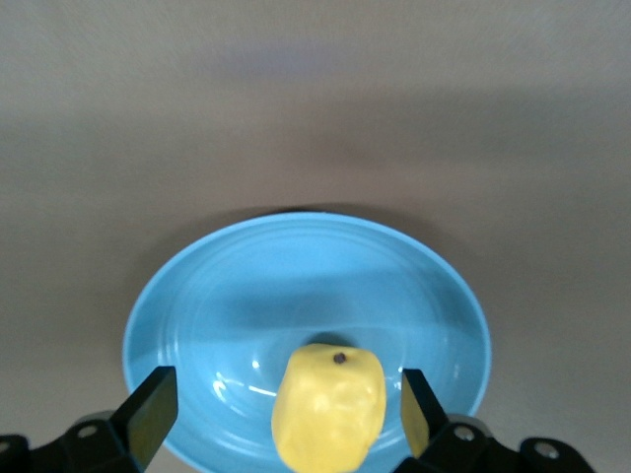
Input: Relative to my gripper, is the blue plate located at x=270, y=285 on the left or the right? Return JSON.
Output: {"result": "left"}
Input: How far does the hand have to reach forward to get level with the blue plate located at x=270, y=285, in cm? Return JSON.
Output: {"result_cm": 4.3}
